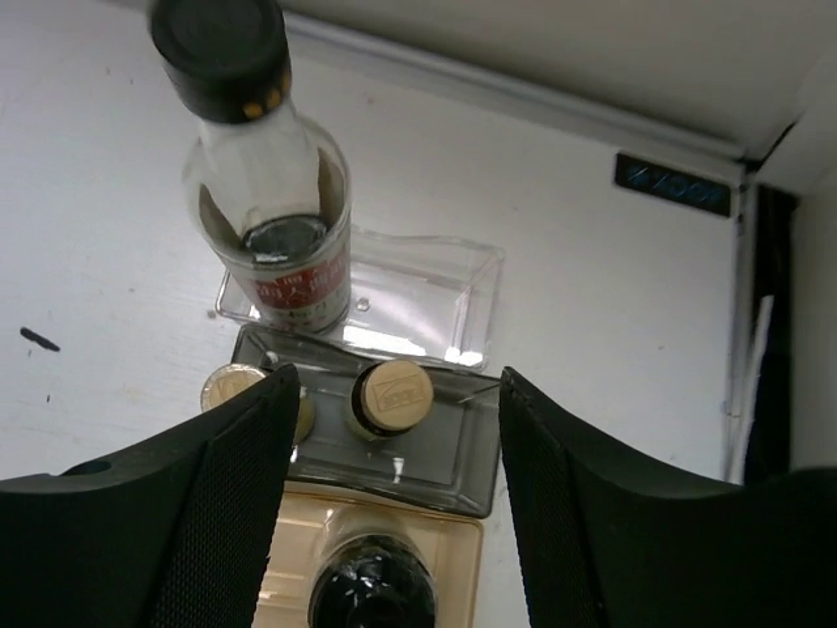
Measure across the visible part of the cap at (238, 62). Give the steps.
True size ~ 2.8 cm
Endpoints: (165, 62), (288, 62)
Apparent size = 288 - 165 = 123 px
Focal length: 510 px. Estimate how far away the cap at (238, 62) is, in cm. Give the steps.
Distance from the camera = focal length * true size / apparent size = 510 * 2.8 / 123 = 11.6 cm
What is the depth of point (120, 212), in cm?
35.6
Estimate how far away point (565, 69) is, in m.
0.437
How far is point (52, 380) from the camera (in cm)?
32.6
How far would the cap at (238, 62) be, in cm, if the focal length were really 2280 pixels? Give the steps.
Distance from the camera = focal length * true size / apparent size = 2280 * 2.8 / 123 = 51.9 cm
